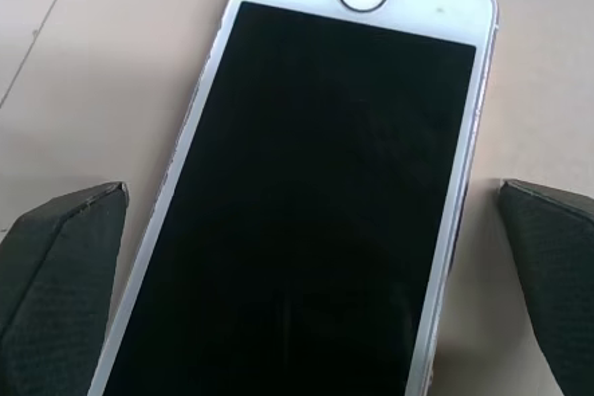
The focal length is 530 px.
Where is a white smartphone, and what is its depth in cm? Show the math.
Position in the image: (267, 359)
Endpoints: (152, 215), (445, 274)
Size in pixels = √((445 - 152)² + (274 - 215)²) = 299 px
Real size ≈ 5.5 cm
Distance = focal length · real size / size in pixels = 530 · 5.5 / 299 = 9.7 cm
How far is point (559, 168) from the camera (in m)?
0.103
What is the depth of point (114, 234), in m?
0.097
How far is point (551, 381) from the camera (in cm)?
9.0
